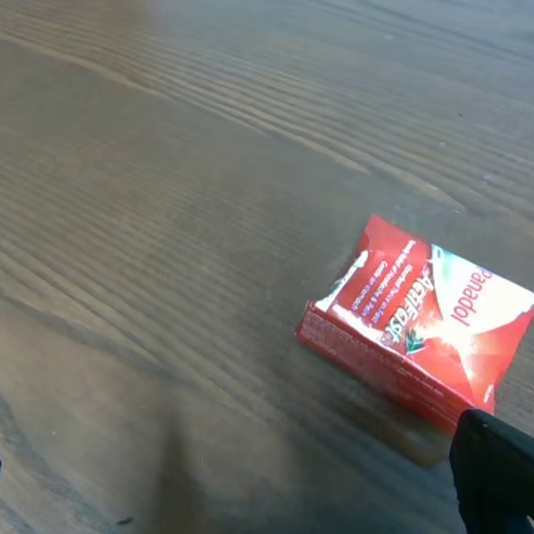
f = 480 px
> Determine whether the red box is wider than 10cm. Yes or no?
no
> Can you tell how far the red box is from the camera?
20.3cm from the camera.
